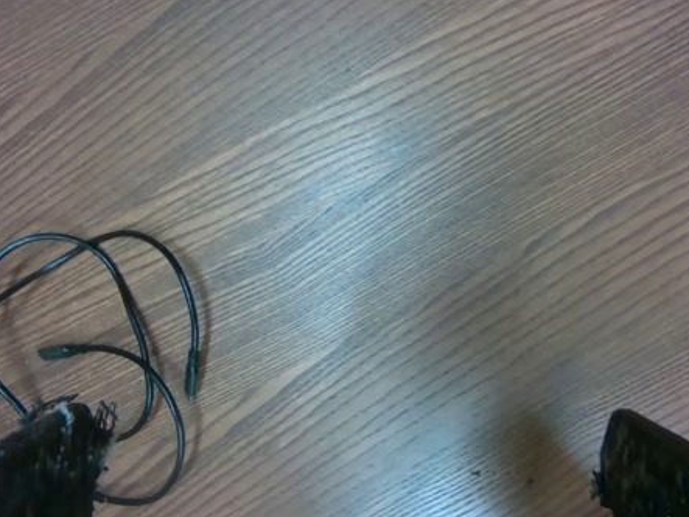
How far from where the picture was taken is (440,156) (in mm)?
360

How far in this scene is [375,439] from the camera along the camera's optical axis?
36.9cm

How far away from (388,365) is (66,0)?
367 millimetres

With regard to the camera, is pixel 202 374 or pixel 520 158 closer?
pixel 520 158

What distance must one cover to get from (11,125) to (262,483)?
332 mm

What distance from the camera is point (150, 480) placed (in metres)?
0.38

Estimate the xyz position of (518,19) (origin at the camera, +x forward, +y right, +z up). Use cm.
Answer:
(35.3, 12.5, 17.1)

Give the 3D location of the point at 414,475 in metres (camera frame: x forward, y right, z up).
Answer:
(0.367, 0.051, -0.157)

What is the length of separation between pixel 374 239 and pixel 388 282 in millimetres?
33

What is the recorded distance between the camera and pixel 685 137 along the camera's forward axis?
345mm

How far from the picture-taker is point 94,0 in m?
0.38

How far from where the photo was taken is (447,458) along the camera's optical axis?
14.34 inches

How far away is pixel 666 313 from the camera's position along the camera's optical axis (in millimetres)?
348

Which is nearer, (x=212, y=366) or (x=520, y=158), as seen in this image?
(x=520, y=158)

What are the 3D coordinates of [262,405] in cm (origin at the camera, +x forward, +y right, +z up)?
(37.6, -6.0, -10.8)

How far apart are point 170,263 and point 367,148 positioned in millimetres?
169

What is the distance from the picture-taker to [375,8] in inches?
14.27

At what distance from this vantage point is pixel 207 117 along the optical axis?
1.232ft

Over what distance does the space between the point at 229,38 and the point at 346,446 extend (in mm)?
312

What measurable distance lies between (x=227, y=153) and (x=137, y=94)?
0.273ft
